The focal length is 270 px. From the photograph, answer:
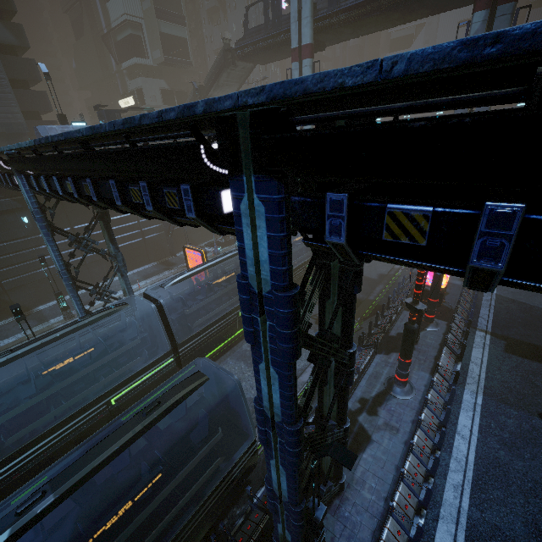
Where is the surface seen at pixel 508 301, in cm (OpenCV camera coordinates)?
(1724, 224, 1967)

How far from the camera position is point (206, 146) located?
377 cm

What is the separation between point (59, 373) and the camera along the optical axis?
11250 mm

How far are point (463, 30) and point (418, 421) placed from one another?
90700 mm

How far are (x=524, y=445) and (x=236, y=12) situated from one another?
69732 mm

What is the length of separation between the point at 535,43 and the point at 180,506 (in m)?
10.9

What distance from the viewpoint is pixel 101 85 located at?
174 feet

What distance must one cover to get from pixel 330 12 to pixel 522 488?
3243 centimetres

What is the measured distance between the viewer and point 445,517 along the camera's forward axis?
9.05 metres

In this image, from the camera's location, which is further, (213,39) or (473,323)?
(213,39)

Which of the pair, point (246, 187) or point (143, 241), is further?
point (143, 241)

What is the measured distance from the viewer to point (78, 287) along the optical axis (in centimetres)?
1395

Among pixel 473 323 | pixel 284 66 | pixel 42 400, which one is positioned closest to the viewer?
pixel 42 400

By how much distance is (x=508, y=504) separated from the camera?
9250 mm

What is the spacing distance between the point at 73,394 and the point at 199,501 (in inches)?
348

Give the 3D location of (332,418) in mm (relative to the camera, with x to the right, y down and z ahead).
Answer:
(1922, 4627, 8484)

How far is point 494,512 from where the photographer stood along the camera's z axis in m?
9.07

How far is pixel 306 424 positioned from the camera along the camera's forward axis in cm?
805

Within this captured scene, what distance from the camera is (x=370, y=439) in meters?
11.5

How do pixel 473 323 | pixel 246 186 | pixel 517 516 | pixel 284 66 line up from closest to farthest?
pixel 246 186 → pixel 517 516 → pixel 473 323 → pixel 284 66

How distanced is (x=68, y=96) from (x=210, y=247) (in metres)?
85.7

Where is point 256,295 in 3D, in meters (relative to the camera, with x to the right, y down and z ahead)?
(-0.24, 0.39, 4.34)

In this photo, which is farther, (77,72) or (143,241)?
(77,72)
